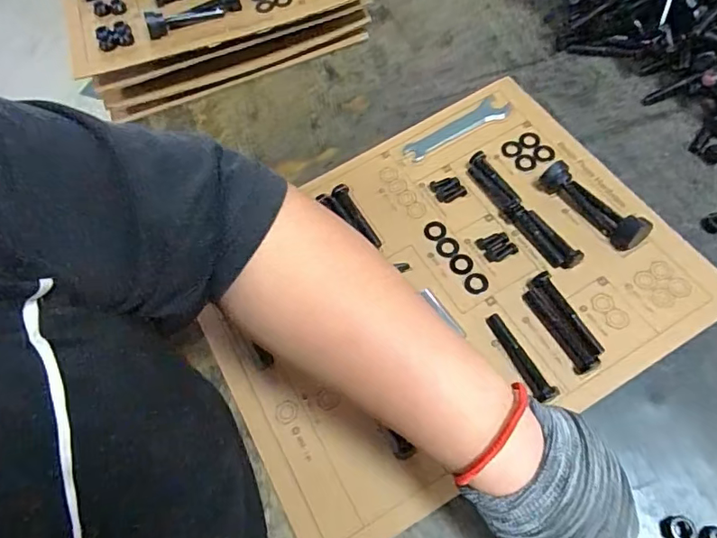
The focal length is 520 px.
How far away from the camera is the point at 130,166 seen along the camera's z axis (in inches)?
10.15

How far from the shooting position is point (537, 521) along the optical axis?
274 millimetres

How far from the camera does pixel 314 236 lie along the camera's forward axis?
292 millimetres

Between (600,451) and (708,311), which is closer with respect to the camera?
(600,451)

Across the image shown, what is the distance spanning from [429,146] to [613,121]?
0.596 feet

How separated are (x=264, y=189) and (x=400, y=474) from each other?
0.223 meters

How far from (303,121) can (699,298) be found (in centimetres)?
39.8

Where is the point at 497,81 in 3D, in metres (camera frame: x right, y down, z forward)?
(0.143, -0.193, 0.536)

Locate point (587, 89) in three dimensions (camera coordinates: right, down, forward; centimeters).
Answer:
(23.3, -18.2, 52.6)

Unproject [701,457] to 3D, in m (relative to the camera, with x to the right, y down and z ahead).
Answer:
(0.236, 0.129, 0.356)

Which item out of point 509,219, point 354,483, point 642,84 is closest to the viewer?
point 354,483

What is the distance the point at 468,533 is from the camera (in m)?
0.354

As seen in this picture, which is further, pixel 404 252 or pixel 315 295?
pixel 404 252

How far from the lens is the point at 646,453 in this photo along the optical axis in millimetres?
360

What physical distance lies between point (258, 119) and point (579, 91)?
0.333 m

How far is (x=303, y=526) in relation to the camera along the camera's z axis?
0.366 meters

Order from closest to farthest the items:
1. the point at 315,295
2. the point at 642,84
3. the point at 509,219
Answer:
the point at 315,295, the point at 509,219, the point at 642,84

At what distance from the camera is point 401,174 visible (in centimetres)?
49.7

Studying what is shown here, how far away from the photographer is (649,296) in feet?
1.358

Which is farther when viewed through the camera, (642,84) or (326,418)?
(642,84)

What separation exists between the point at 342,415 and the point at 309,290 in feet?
0.502

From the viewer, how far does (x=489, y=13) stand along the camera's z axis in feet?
1.981

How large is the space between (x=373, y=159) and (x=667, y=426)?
0.331 meters
